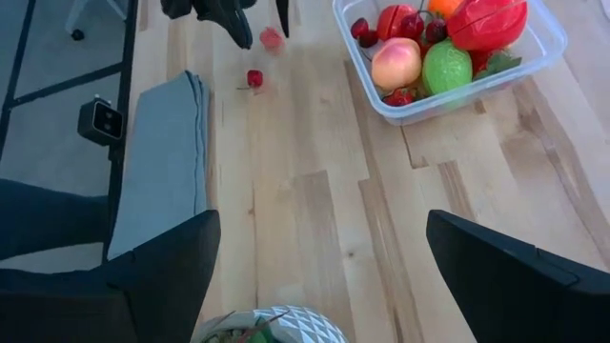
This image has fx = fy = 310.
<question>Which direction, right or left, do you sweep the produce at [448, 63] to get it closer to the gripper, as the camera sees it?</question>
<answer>left</answer>
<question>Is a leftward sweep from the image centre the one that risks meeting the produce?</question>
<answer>no</answer>
